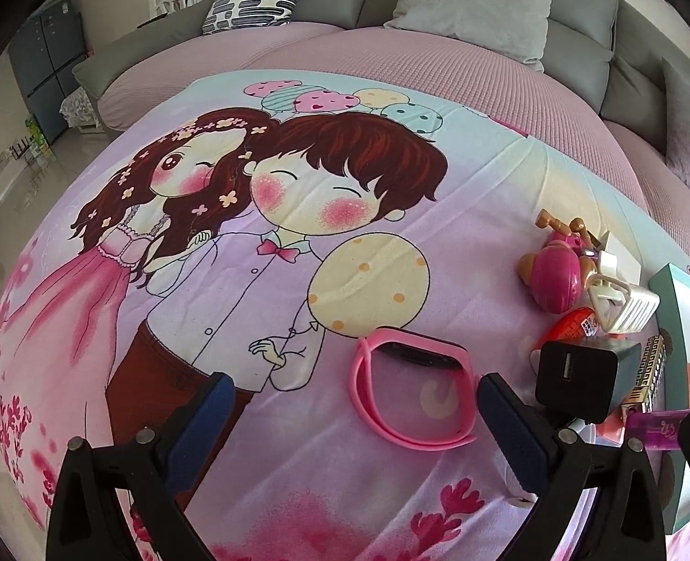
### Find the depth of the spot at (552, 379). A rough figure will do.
10 centimeters

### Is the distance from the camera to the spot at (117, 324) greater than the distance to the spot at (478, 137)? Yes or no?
no

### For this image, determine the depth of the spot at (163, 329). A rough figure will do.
13 centimeters

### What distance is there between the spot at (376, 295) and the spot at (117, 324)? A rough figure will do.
16 centimeters

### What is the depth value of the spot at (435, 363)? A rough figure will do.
13 centimeters

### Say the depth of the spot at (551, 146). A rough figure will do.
26 centimeters

